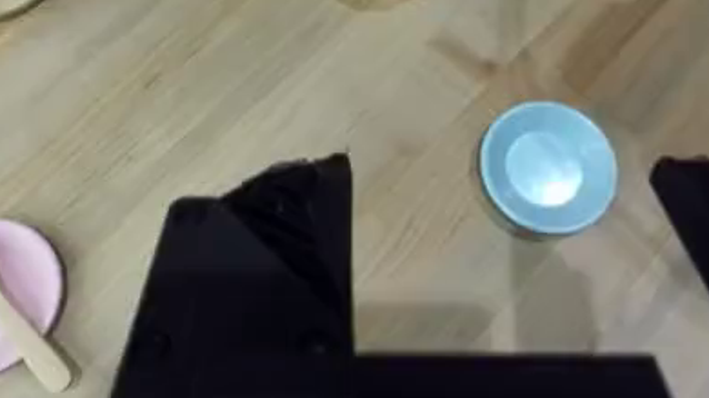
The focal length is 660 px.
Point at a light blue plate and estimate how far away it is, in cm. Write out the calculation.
Location: (546, 151)
Endpoints: (480, 168), (617, 168)
Span in pixels = 617 - 480 = 137 px
Real span ≈ 8.0 cm
Distance from the camera = focal length × real span / span in pixels = 660 × 8.0 / 137 = 38.5 cm
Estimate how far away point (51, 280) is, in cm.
34.3
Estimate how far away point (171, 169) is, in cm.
37.8
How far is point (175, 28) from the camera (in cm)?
41.1
